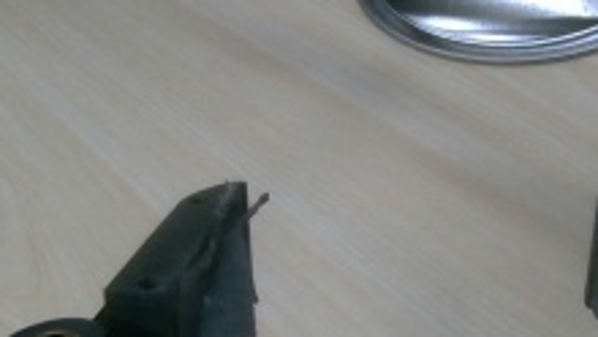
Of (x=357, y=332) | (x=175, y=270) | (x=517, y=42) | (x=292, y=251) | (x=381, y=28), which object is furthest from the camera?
(x=381, y=28)

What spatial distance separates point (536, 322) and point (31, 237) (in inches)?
6.92

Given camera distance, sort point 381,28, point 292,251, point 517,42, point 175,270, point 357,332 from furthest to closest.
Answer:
point 381,28 > point 517,42 > point 292,251 > point 357,332 > point 175,270

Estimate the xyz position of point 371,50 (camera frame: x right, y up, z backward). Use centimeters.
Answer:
(3.0, 4.9, -24.3)

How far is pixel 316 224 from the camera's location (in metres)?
0.196

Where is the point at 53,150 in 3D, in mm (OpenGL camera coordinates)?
(-98, 7, -251)

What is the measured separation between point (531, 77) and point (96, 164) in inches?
6.69

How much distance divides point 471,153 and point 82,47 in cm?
19.3

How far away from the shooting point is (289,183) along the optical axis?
0.210 m

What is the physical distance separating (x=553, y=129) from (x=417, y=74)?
5.7cm

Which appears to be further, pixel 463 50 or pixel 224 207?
pixel 463 50

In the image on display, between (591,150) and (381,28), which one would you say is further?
(381,28)

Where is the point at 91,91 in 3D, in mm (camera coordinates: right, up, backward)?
(-89, 34, -270)

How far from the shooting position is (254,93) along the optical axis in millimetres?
244

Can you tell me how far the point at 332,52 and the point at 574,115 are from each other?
0.101 meters

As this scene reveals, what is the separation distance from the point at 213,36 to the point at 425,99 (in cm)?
10.7

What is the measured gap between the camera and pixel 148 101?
0.256 metres

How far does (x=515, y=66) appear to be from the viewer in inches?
8.58

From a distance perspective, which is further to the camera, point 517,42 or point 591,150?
point 517,42

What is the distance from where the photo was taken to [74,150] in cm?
24.8

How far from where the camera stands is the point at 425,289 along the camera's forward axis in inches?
6.76

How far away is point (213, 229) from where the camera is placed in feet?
0.283

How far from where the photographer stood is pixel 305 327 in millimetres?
175
